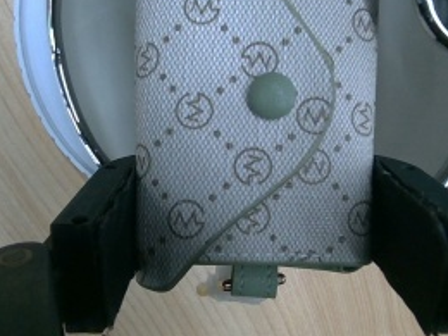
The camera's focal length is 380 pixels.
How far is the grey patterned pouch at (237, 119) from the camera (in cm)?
8.7
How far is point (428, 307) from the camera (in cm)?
7.1
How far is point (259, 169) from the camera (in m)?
0.08
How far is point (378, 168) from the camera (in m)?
0.09
